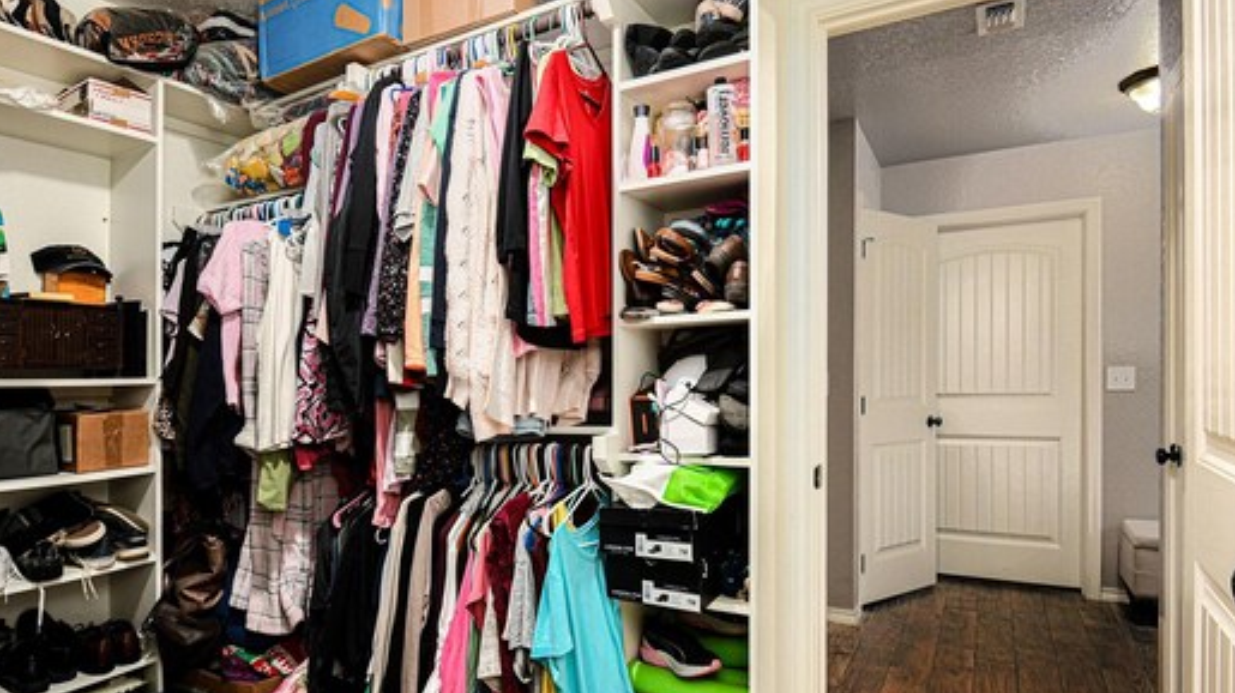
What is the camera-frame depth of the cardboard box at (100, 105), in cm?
237.3
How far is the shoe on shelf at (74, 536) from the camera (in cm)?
225.0
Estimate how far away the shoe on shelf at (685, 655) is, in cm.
179.7
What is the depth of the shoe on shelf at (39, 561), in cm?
215.2
